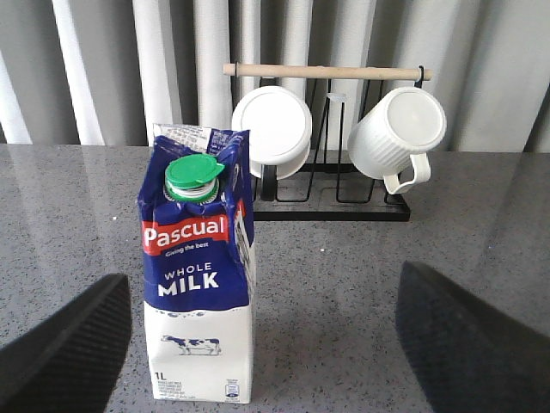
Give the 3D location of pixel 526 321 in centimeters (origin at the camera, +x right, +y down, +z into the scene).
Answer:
(24.2, 12.9, 41.0)

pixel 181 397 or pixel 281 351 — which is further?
pixel 281 351

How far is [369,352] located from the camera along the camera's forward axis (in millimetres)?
371

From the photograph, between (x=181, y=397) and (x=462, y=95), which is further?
(x=462, y=95)

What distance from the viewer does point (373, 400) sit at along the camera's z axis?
1.092ft

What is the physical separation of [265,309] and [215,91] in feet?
1.182

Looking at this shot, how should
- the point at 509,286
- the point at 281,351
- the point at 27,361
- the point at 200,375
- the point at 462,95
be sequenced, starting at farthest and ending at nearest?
the point at 462,95
the point at 509,286
the point at 281,351
the point at 200,375
the point at 27,361

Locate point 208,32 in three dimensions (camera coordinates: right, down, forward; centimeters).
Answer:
(-9.4, -21.7, 59.2)

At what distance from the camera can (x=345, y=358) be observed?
0.364m

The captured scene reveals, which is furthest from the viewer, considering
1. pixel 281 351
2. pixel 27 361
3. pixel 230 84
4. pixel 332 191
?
pixel 230 84

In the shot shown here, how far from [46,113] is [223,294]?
1.803ft

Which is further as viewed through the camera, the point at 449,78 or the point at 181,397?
the point at 449,78

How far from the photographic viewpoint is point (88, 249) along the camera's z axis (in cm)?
46.5

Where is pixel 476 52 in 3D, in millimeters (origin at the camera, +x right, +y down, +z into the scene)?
(318, -214, 672)

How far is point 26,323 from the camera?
37.9 cm

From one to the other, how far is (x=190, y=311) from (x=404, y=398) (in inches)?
7.63

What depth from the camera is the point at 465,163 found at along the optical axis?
2.272ft

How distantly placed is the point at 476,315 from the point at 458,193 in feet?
1.896

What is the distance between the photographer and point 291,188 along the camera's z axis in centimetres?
58.3

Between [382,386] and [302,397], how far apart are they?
67 millimetres

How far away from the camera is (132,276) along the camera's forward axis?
434 millimetres

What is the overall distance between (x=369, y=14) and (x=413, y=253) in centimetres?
33.0

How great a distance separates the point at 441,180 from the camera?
2.098 feet
